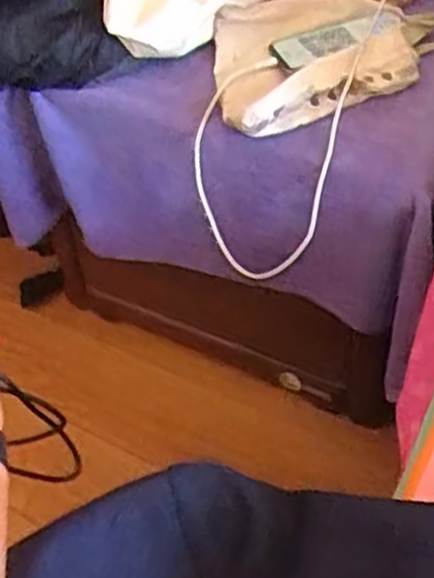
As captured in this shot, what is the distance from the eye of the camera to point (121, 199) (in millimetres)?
951

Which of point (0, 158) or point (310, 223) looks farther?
point (0, 158)

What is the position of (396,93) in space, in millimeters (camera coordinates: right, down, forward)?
(186, -202, 786)

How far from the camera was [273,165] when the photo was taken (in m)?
0.863

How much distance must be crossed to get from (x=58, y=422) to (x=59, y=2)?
0.497 metres

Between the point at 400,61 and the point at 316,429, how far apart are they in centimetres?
54.3

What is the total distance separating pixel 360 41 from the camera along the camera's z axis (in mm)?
796

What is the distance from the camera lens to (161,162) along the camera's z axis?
903 millimetres

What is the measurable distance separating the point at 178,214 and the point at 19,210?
0.319 m

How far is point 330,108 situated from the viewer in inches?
31.00

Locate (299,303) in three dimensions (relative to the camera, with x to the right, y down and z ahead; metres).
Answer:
(0.110, 0.020, 1.038)

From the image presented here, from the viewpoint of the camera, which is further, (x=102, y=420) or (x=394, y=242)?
(x=102, y=420)

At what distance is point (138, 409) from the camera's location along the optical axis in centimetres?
114.4

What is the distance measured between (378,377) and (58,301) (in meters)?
0.525

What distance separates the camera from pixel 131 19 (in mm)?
854

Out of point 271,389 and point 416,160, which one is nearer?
point 416,160

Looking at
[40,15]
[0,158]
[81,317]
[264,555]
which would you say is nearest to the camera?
[264,555]

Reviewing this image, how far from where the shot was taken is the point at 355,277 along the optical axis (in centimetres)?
97.8

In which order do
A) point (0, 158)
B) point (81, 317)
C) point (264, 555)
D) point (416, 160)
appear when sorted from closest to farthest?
point (264, 555)
point (416, 160)
point (0, 158)
point (81, 317)

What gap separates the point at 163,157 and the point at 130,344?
385 millimetres

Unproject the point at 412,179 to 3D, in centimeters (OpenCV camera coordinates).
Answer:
(20.9, -11.7, 81.6)

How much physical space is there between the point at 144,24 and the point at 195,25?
0.059 m

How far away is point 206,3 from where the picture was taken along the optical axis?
2.924ft
